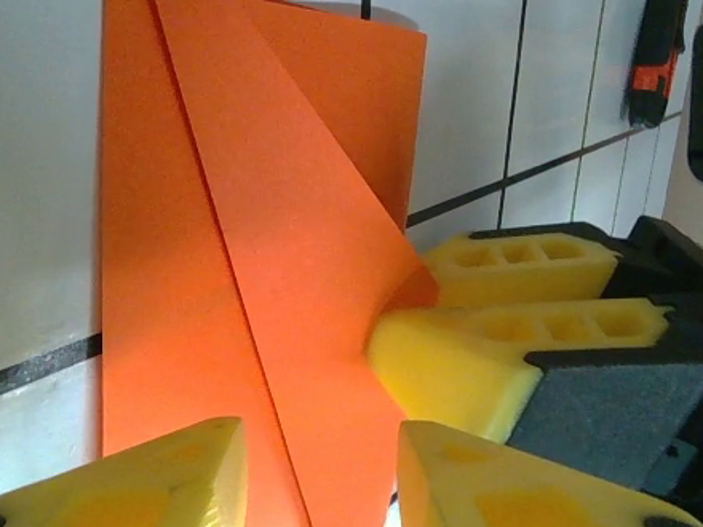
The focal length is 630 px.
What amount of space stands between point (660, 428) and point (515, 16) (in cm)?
14.6

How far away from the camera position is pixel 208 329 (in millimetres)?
127

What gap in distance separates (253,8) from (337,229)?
0.048m

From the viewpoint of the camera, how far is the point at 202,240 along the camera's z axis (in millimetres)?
120

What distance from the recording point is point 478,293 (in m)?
0.163

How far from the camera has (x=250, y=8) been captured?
0.374 ft

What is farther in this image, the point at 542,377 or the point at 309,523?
the point at 309,523

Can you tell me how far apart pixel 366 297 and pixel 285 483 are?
0.054 m

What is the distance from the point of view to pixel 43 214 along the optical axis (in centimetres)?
9.1

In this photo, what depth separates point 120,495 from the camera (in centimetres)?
7.2

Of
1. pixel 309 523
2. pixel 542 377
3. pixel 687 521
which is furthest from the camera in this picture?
pixel 309 523

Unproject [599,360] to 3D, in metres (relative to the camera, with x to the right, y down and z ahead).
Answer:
(0.049, 0.019, 0.130)

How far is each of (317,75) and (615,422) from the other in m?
0.095

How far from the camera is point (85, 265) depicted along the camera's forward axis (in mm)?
100

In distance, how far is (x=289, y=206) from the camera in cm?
12.8

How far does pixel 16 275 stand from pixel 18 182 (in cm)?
1.4

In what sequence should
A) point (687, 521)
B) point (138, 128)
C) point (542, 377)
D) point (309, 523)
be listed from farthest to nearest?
point (309, 523) > point (542, 377) > point (138, 128) > point (687, 521)

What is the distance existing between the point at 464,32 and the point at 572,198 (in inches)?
6.52

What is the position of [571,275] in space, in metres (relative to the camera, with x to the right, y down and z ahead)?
(0.056, 0.003, 0.166)

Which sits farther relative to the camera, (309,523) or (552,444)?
(309,523)

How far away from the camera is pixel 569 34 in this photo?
0.269m

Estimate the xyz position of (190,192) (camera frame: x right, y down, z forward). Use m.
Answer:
(-0.030, -0.013, 0.114)
